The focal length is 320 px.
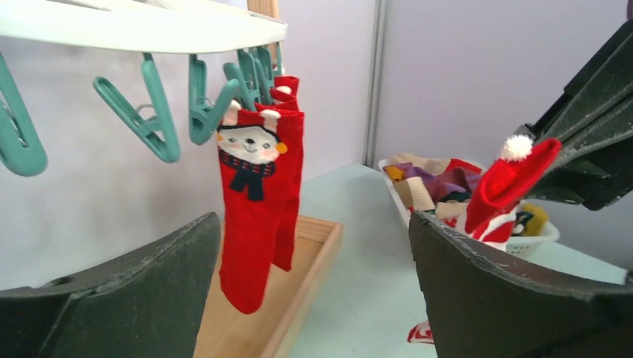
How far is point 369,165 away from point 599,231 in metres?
0.619

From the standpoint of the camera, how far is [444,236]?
110 millimetres

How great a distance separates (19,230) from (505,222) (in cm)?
68.1

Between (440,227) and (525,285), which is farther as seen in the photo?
(440,227)

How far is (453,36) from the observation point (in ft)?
2.587

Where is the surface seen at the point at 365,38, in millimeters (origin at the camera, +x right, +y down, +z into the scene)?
(133, -402, 903)

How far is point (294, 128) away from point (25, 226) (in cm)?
52.4

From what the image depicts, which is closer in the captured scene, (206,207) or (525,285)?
(525,285)

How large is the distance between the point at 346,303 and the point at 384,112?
2.125 feet

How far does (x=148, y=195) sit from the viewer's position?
0.639m

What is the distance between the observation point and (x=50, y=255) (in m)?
0.556

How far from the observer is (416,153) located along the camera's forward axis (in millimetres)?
966

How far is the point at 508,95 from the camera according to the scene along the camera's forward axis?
2.427 ft

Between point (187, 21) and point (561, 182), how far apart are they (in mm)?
252

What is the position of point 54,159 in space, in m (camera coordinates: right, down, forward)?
(-0.427, -0.034, 0.514)

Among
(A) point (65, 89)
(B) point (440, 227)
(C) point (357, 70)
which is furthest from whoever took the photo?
(C) point (357, 70)

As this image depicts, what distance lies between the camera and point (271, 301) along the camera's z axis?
53.1cm

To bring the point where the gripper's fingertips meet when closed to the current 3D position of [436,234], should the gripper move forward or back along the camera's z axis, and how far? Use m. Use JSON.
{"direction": "back", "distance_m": 0.034}

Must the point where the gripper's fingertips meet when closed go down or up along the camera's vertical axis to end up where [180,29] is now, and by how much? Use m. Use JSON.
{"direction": "up", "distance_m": 0.100}

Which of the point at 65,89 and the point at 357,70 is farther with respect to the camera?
the point at 357,70

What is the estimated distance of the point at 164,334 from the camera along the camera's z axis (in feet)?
0.309

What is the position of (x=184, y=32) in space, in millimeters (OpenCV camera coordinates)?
(-74, -82, 177)

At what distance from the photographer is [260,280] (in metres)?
0.357

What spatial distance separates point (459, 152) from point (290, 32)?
53.5cm

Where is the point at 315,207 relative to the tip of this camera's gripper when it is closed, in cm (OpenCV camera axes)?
(-0.6, 5.1, 66.2)

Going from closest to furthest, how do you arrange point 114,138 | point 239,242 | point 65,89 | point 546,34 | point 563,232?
1. point 239,242
2. point 65,89
3. point 114,138
4. point 546,34
5. point 563,232

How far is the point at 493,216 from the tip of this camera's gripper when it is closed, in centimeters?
8.8
